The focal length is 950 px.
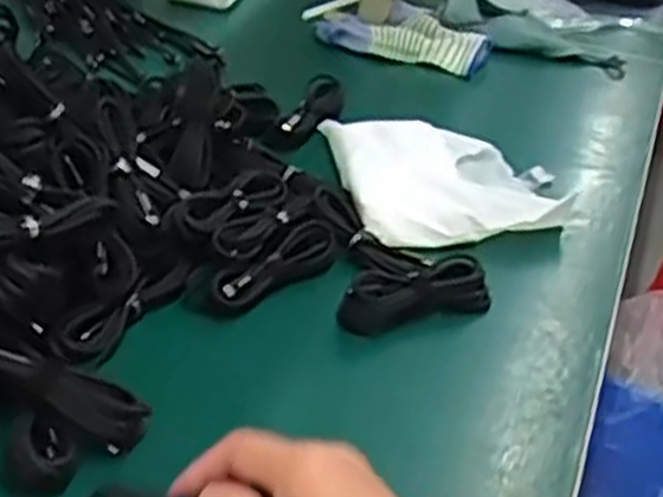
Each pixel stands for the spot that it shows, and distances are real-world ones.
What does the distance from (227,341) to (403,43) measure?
0.511m

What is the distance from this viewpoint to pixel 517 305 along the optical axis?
67.9 centimetres

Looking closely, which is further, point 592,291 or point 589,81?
point 589,81

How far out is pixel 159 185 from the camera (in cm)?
67.8

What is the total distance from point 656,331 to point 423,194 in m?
0.974

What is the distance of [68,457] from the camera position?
49.6 centimetres

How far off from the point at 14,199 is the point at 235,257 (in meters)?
0.147

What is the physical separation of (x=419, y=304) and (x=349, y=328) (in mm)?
51

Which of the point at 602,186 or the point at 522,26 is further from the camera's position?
the point at 522,26

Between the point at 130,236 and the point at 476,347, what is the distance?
0.800 feet

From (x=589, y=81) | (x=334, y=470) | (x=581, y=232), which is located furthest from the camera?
(x=589, y=81)

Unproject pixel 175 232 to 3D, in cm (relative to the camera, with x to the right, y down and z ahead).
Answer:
(-10.5, -1.1, 63.8)

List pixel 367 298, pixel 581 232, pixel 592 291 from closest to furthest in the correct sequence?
pixel 367 298 < pixel 592 291 < pixel 581 232

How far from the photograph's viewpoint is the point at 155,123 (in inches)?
30.42

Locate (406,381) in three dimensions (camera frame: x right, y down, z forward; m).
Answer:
(0.049, 0.086, 0.619)

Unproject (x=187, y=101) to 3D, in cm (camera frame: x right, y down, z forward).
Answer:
(-11.1, -11.3, 72.7)

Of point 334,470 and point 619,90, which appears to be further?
point 619,90

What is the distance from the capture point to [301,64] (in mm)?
1069

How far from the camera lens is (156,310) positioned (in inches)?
25.46

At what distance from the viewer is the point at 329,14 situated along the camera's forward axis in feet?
3.629

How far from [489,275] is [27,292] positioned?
0.334 m

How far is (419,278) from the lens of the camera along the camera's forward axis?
65.6cm

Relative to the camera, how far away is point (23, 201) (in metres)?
0.585
